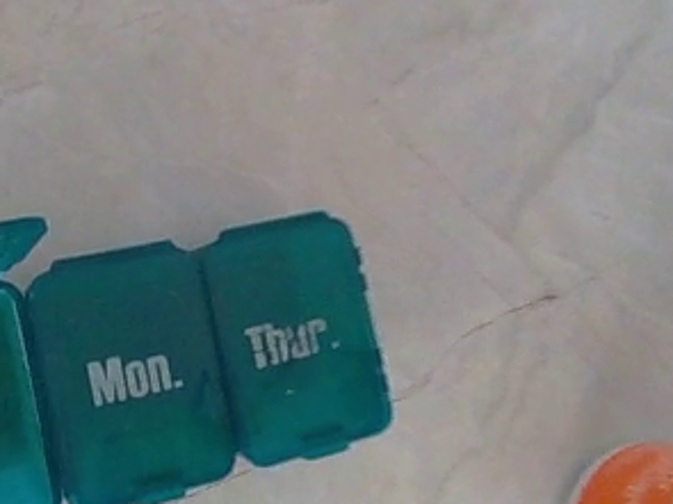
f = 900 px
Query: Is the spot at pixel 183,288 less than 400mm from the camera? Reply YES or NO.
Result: YES.
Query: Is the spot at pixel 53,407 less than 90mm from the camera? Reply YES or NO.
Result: NO.
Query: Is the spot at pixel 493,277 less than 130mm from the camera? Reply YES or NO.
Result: NO.
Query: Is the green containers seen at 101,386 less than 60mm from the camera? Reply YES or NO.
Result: NO.
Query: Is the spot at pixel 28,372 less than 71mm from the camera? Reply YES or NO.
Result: NO.
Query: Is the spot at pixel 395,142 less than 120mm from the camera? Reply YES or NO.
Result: NO.
